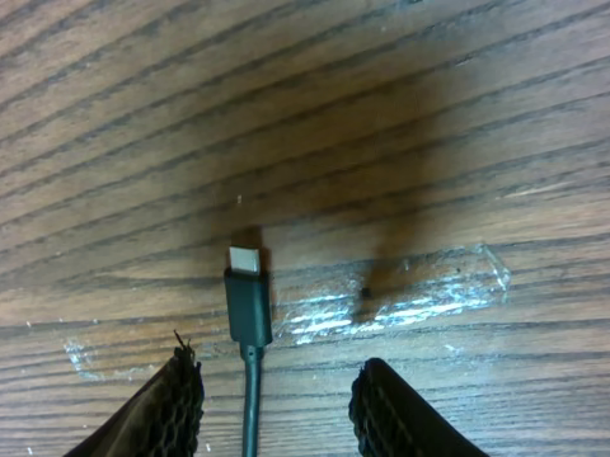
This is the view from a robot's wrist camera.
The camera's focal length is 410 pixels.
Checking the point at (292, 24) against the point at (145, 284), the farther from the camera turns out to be the point at (145, 284).
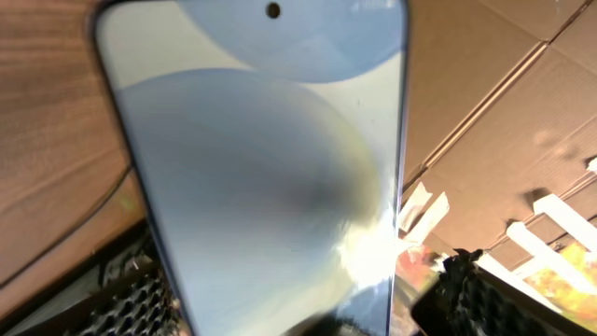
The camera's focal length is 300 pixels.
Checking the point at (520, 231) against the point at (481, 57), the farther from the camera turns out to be the point at (520, 231).
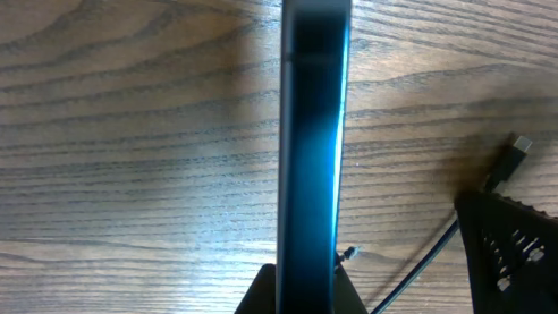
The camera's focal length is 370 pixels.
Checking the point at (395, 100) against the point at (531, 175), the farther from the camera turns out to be the point at (531, 175).
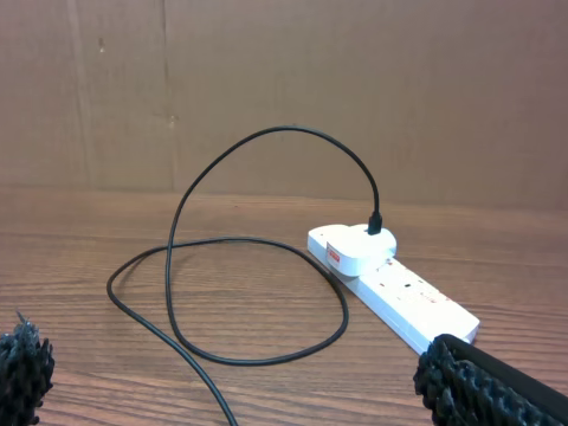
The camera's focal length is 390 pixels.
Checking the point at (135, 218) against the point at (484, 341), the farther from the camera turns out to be the point at (135, 218).
